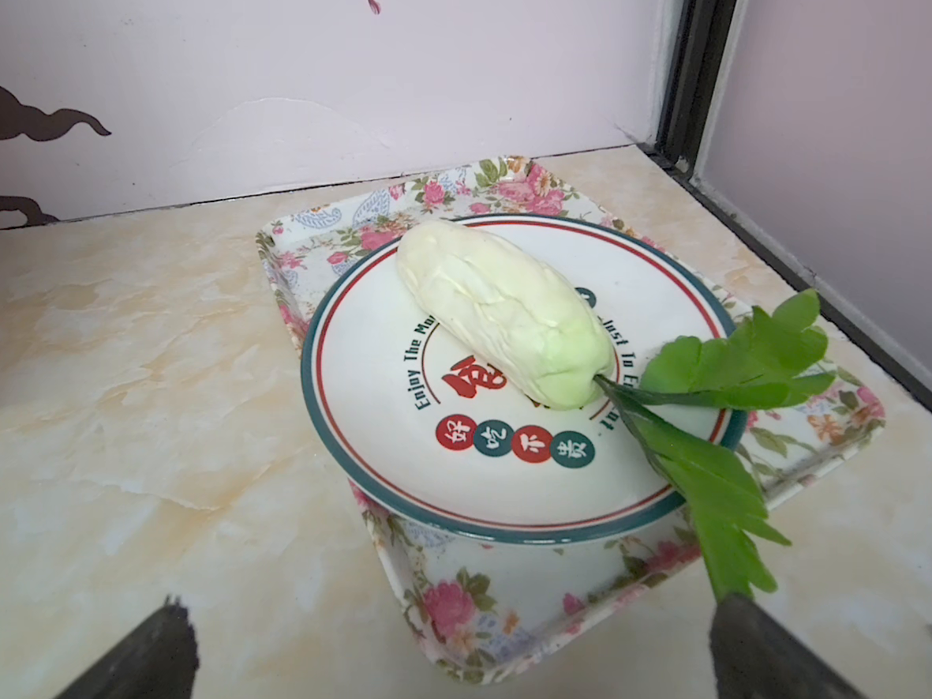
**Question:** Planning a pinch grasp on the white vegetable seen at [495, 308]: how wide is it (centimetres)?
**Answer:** About 5.2 centimetres.

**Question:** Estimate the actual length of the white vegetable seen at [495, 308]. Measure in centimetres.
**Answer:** It's about 11.9 centimetres long.

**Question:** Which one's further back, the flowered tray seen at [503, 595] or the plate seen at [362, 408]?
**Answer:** The plate is deeper.

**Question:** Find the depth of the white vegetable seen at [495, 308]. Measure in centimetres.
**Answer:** Its depth is about 24.2 centimetres.

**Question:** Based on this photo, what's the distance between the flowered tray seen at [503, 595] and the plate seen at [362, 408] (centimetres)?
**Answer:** 9.6 centimetres or so.

